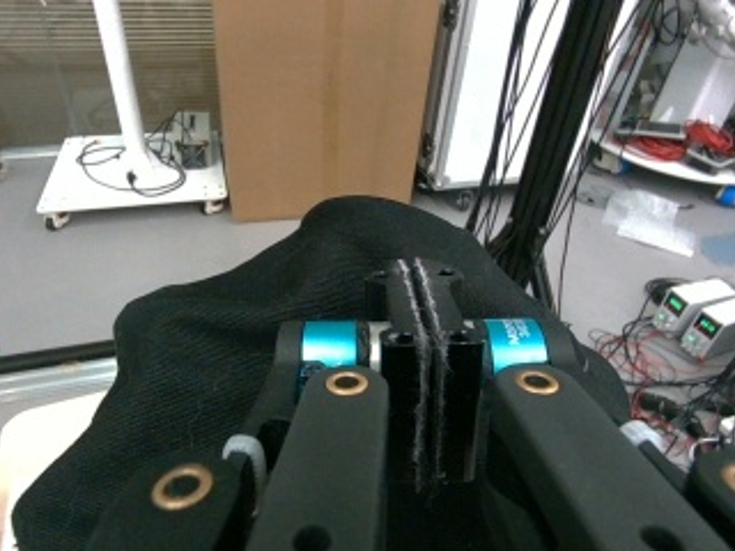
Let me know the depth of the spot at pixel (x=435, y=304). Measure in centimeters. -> 9.6
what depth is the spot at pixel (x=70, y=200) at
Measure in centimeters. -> 183.6
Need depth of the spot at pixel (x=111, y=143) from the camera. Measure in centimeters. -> 222.5
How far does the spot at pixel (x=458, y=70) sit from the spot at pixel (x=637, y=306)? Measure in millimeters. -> 1046
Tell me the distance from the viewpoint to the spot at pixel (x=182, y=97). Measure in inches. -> 85.7
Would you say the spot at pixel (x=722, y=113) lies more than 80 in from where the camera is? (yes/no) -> yes
